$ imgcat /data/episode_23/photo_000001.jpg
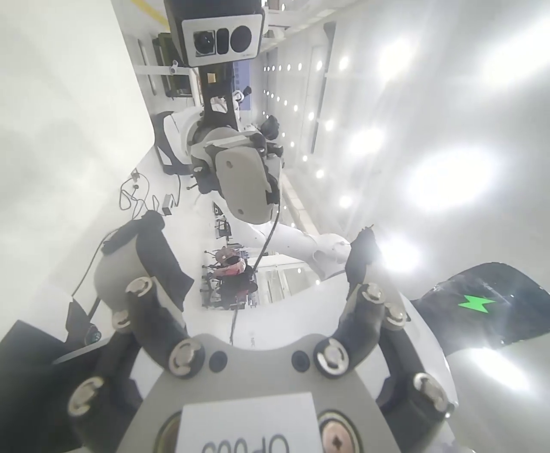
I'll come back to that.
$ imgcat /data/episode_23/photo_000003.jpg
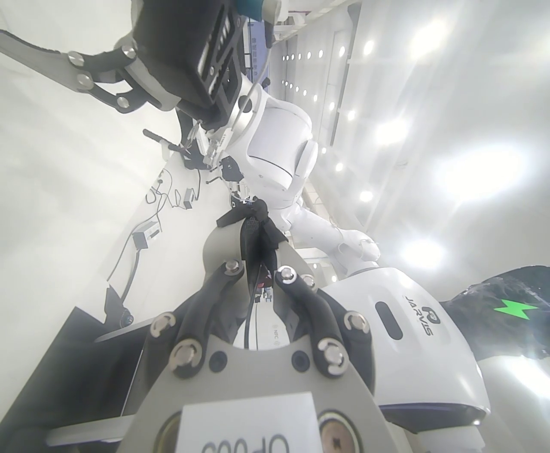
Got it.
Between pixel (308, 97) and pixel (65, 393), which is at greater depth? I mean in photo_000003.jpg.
pixel (308, 97)

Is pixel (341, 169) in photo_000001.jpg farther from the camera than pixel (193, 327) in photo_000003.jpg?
yep

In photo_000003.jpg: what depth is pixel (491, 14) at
247 cm

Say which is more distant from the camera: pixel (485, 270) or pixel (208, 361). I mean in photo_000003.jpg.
pixel (485, 270)

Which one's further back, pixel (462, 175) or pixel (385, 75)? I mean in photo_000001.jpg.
pixel (385, 75)

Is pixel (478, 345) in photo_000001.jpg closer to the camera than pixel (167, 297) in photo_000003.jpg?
yep

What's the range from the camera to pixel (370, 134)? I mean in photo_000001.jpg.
398 cm

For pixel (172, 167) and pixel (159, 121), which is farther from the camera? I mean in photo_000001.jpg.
pixel (172, 167)

